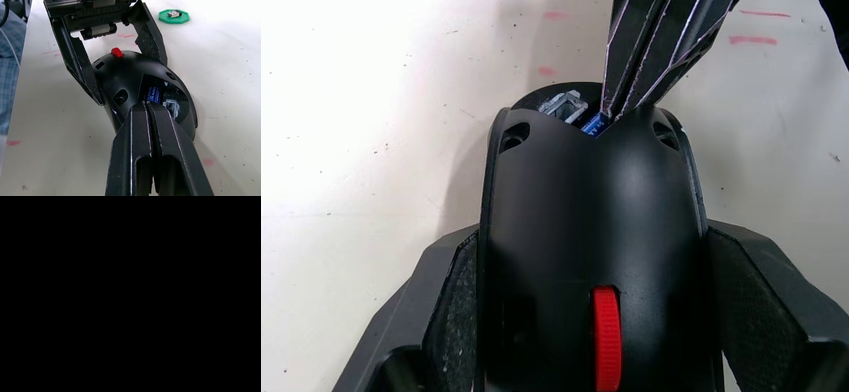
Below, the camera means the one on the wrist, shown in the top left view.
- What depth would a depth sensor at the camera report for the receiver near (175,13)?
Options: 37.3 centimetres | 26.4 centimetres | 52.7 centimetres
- 26.4 centimetres
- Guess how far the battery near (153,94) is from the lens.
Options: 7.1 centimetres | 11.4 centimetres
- 11.4 centimetres
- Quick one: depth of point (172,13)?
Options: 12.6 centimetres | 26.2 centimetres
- 26.2 centimetres
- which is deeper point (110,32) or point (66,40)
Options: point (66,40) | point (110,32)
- point (110,32)
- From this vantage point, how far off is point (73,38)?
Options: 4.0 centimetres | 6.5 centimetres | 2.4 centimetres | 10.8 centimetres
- 10.8 centimetres
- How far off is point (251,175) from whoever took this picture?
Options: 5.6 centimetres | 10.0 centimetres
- 10.0 centimetres
